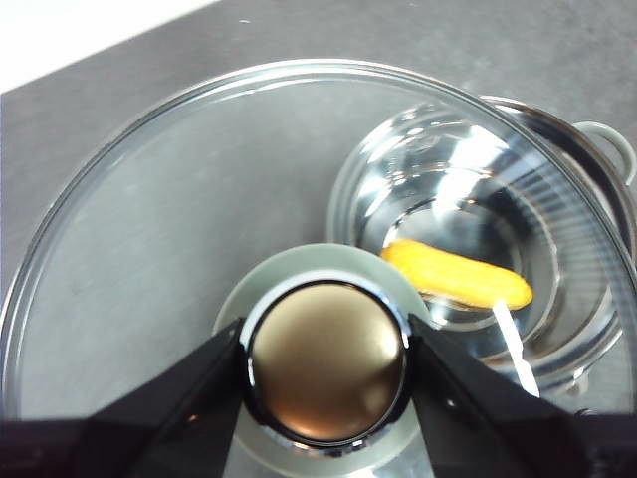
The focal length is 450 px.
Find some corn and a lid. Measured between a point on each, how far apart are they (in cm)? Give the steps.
Corn: at (472, 283), depth ≈ 39.3 cm
Lid: at (215, 183), depth ≈ 52.3 cm
Offset in the image plane ≈ 27.5 cm
Depth offset = 52.3 − 39.3 = 13.0 cm
Total distance = √(offset in the image plane² + depth offset²) = √(27.5² + 13.0²) = 30.4 cm
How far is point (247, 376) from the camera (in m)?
0.111
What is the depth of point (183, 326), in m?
0.468
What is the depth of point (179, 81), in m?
0.572
